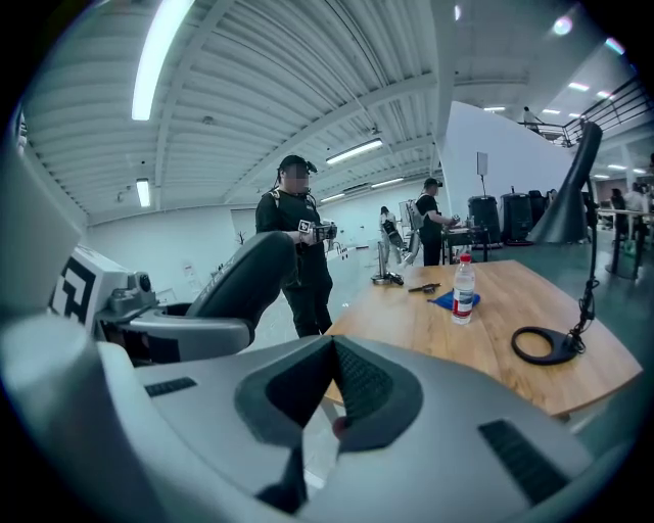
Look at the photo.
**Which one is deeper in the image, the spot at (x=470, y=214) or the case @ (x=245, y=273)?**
the spot at (x=470, y=214)

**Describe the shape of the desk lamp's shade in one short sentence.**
The lamp's shade is shaped like a cone that flares out at its open end.

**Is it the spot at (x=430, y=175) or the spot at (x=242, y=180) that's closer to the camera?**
the spot at (x=242, y=180)

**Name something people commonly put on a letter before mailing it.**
A postage stamp

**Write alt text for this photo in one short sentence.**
A robot's-eye view of a large indoor workspace, with a table in front and people in dark clothes standing beyond it.

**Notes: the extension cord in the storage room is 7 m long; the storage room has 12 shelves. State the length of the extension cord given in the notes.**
7 m

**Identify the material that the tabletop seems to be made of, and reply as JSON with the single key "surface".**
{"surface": "light wood"}

